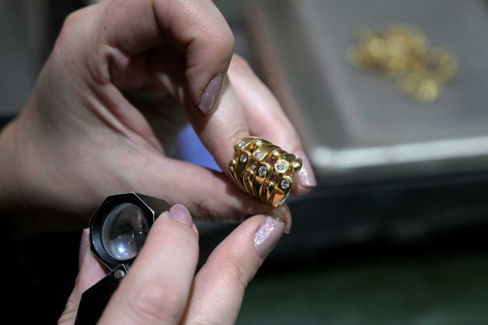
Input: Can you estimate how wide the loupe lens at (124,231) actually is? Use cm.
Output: 1.8 cm
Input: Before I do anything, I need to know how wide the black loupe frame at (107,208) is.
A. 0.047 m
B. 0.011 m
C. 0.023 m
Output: C
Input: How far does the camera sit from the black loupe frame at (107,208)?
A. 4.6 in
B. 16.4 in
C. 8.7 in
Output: C
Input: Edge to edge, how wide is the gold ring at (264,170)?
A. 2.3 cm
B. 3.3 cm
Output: A
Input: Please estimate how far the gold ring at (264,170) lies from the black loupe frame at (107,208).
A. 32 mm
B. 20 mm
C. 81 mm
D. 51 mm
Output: D
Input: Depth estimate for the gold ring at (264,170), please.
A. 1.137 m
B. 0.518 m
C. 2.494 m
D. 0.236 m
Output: D
